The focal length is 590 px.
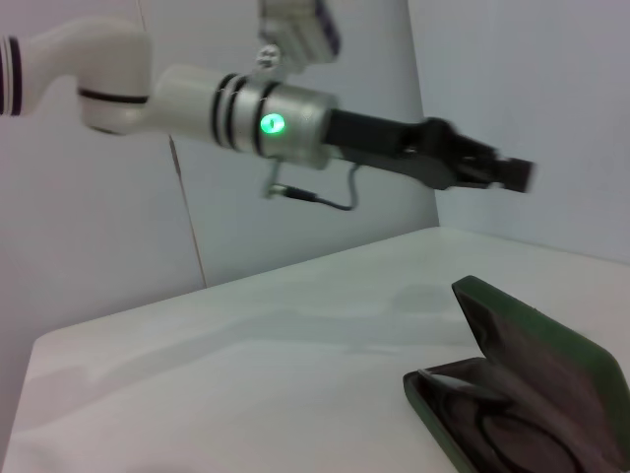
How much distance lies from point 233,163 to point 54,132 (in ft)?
0.730

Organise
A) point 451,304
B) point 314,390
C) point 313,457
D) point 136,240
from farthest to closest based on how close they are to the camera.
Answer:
point 136,240, point 451,304, point 314,390, point 313,457

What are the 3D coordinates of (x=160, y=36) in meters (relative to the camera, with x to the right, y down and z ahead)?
(-0.198, -0.248, 0.742)

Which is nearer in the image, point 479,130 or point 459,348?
point 459,348

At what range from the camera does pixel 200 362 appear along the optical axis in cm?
57.7

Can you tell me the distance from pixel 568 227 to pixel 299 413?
1.348 feet

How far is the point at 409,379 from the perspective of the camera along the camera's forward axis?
0.451m

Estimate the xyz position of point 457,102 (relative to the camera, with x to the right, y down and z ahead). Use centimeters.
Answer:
(18.6, -18.5, 82.1)

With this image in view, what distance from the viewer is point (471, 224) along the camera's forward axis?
0.879m

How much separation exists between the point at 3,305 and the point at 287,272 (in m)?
0.355

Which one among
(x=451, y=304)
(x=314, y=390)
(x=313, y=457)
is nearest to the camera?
(x=313, y=457)

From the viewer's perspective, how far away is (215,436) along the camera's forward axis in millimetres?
439

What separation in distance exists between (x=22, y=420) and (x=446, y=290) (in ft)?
1.430

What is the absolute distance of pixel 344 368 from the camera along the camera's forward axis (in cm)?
51.6

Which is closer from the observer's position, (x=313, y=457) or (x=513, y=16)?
(x=313, y=457)

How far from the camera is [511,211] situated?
77.9cm

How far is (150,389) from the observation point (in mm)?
533

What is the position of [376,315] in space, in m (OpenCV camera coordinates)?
(0.058, 0.081, 0.625)

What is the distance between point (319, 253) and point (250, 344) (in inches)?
12.78

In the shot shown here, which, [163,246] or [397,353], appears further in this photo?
[163,246]

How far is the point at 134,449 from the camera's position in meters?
0.438

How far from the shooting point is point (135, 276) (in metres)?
0.787

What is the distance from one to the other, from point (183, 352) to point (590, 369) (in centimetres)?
41.8
